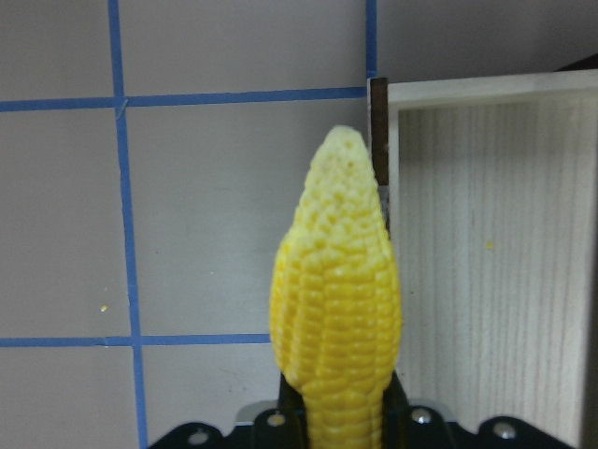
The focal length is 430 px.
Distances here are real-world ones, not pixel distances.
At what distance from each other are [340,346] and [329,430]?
0.03m

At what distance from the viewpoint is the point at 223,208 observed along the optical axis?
427 mm

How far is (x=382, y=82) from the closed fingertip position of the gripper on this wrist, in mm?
148

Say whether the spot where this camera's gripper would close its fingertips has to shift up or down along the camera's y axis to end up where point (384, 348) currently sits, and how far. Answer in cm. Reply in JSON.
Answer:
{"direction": "up", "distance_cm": 2.4}

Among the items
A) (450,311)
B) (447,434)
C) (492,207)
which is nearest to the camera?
(447,434)

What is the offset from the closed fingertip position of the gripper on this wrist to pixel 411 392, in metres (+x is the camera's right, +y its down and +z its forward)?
(0.100, 0.112, 0.283)

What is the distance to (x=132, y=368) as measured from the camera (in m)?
0.45

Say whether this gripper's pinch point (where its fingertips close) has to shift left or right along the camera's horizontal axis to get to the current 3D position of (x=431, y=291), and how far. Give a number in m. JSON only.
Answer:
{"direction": "right", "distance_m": 0.115}

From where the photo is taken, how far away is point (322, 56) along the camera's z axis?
406mm

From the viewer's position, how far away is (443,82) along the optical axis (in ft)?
0.80

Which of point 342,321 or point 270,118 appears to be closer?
point 342,321

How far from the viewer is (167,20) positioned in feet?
1.33

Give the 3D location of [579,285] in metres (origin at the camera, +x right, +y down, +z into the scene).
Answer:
(0.244, 0.052, 0.380)

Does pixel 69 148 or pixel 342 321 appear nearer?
pixel 342 321

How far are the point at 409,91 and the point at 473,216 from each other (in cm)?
19.7

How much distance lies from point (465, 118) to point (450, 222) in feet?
0.31

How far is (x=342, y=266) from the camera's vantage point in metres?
0.11

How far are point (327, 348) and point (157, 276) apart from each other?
0.36 metres

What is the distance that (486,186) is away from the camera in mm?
391

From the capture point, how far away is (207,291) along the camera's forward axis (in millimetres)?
438

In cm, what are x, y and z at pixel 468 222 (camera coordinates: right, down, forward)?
(15.5, -0.4, 40.3)

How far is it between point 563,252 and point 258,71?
0.32 meters

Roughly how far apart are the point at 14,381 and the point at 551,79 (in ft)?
1.80

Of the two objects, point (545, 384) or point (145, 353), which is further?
point (145, 353)

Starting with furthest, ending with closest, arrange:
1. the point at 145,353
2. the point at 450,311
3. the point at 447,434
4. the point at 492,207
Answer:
the point at 145,353
the point at 450,311
the point at 492,207
the point at 447,434

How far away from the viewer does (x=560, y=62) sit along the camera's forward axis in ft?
1.32

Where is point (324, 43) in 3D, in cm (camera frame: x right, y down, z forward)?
(2.2, -17.1, 40.5)
